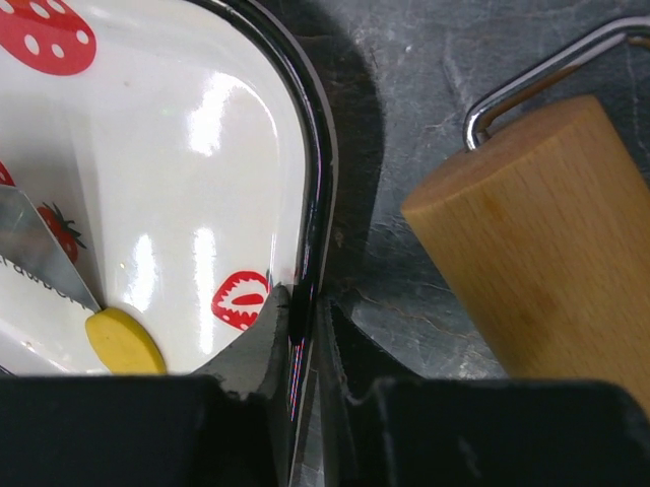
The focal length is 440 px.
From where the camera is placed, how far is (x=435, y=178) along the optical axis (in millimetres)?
89

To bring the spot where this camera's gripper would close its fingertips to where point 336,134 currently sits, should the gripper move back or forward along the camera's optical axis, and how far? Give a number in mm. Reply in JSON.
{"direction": "back", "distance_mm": 26}

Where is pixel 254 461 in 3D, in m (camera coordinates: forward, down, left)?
(0.056, 0.028, 0.009)

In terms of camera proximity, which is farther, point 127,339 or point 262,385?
point 127,339

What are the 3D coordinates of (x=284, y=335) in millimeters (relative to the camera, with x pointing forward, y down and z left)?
(100, 21, 9)

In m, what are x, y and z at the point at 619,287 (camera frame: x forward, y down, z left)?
(0.072, 0.007, -0.048)

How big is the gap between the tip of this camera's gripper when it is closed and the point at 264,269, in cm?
1.8

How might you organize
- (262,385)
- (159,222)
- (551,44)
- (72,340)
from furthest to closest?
(72,340)
(159,222)
(551,44)
(262,385)

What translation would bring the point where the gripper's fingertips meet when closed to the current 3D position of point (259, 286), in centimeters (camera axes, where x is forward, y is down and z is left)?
(0.8, -0.2, 1.8)

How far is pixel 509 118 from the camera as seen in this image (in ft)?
0.324

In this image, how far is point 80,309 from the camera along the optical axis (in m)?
0.212

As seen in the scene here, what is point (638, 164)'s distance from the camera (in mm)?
94

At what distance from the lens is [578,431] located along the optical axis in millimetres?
32

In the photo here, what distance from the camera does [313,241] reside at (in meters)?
0.131

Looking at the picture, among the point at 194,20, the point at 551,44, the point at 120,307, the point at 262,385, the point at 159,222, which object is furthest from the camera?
the point at 120,307

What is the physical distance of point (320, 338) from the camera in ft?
0.349

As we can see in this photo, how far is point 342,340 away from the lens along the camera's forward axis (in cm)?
9.5

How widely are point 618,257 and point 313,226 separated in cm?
7.7

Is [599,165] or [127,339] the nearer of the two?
[599,165]

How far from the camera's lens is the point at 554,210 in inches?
2.79

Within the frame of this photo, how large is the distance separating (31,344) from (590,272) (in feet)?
0.975

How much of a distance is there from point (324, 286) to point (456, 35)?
0.281 ft

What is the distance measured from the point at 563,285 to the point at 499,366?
0.221 ft

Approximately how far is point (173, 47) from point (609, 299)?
0.127 metres

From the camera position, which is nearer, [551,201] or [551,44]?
[551,201]

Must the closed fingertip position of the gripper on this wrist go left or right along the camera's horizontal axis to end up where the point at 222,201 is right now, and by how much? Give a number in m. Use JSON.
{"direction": "left", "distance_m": 0.028}

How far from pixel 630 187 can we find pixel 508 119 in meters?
0.033
